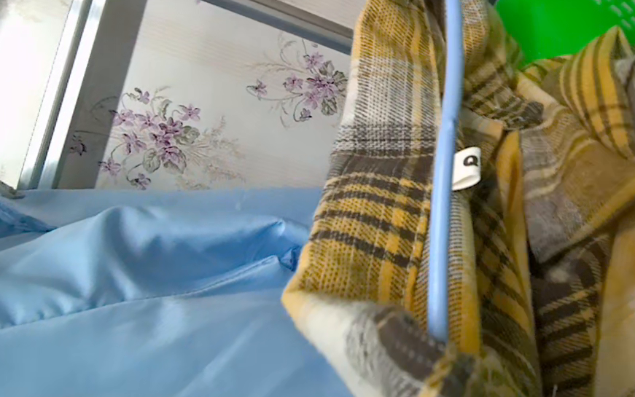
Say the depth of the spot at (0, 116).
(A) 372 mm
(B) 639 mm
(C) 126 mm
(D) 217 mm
B
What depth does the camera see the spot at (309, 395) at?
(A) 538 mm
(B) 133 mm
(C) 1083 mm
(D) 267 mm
D
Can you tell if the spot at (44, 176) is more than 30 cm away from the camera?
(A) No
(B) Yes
B
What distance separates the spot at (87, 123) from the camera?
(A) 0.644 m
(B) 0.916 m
A
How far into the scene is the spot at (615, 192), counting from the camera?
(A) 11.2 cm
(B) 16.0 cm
B
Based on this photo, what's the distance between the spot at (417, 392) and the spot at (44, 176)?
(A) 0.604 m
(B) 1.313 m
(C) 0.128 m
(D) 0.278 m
A
